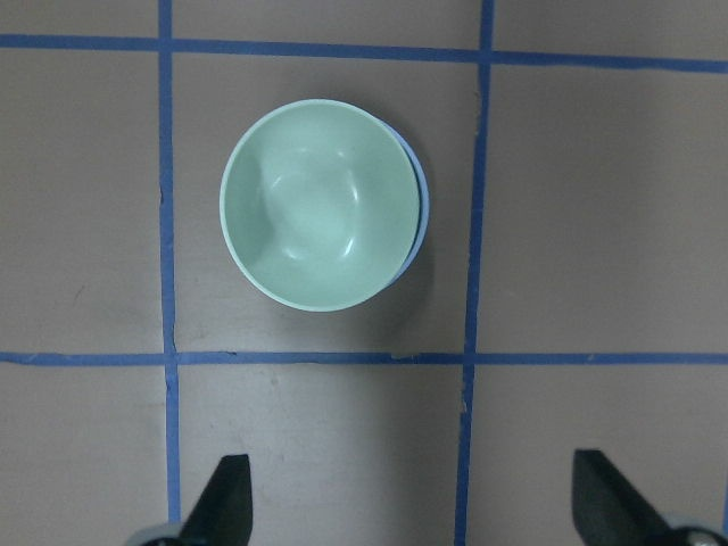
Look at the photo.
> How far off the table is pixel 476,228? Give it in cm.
0.0
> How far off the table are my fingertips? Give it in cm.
26.7
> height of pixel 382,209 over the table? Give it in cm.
2.3
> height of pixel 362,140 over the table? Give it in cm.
3.7
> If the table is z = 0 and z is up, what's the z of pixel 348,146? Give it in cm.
2.6
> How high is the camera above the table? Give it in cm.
41.8
